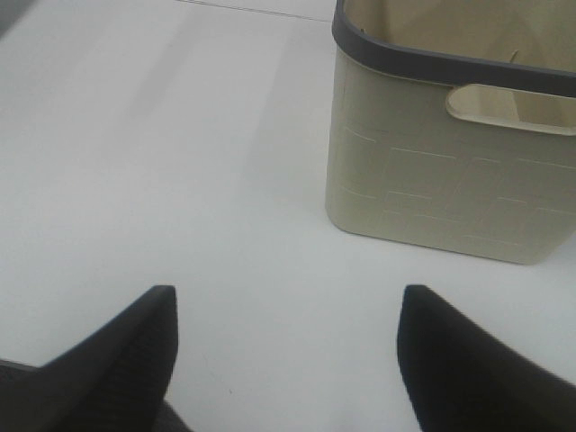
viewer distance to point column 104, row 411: 7.5 centimeters
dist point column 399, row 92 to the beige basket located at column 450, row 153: 6.2 centimeters
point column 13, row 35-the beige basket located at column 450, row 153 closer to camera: The beige basket located at column 450, row 153
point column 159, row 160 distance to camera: 45.9 centimeters
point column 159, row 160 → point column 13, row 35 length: 30.8 centimeters
